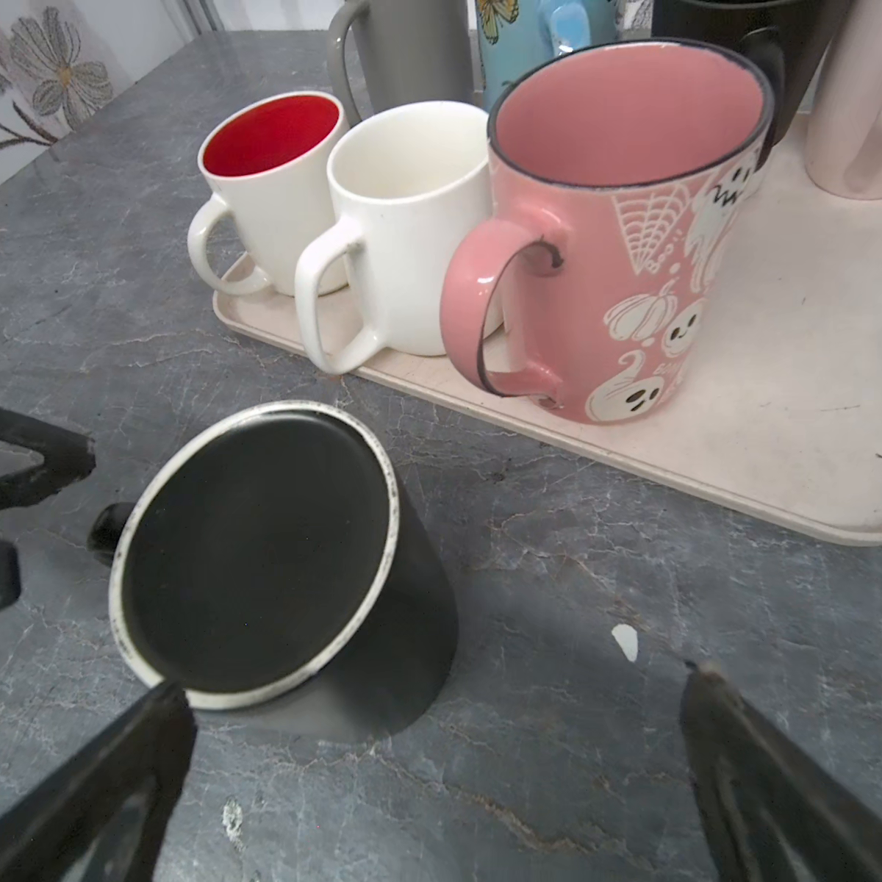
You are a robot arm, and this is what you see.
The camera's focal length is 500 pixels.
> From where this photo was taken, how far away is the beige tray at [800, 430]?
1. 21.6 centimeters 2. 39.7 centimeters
1.
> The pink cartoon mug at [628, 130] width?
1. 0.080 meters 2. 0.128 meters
1.
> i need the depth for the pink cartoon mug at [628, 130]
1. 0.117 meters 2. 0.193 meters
2.
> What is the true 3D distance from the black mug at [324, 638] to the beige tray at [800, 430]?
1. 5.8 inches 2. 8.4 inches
2.
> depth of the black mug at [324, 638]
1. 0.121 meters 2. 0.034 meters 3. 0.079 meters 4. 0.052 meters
1.
